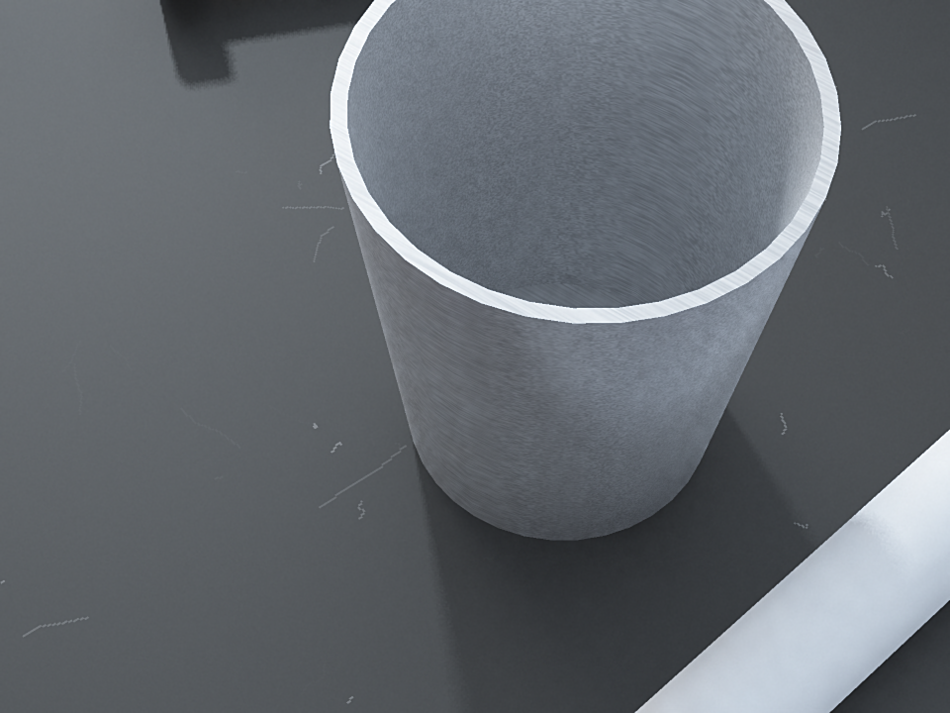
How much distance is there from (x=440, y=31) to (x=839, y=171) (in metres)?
0.13

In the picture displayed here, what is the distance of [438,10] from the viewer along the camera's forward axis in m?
0.48

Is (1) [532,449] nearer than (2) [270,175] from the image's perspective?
Yes

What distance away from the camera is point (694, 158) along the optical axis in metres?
0.51

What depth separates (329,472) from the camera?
532mm

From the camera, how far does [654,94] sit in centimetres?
50.6

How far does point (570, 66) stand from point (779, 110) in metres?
0.05

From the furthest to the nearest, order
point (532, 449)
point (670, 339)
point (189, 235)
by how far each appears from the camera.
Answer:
1. point (189, 235)
2. point (532, 449)
3. point (670, 339)

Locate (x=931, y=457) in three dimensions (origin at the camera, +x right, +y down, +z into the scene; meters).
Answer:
(0.090, 0.020, 0.511)

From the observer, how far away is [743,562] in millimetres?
522

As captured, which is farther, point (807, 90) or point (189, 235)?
point (189, 235)

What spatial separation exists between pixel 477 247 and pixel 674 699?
0.11m

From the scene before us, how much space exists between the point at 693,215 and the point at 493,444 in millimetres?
69

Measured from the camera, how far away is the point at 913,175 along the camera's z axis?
0.58 metres

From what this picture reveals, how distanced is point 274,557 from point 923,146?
0.18 metres

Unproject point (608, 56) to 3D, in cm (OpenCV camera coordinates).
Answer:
(2.6, -5.8, 50.3)

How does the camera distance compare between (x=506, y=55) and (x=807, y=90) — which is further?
(x=506, y=55)

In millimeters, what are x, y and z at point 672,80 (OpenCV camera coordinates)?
(38, -53, 501)

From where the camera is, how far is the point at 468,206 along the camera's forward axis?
0.53 metres

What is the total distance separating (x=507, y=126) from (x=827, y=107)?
7.9 cm

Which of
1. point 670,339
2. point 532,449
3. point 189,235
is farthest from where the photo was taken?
point 189,235

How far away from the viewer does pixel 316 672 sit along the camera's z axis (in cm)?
50.7

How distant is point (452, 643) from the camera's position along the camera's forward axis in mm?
511
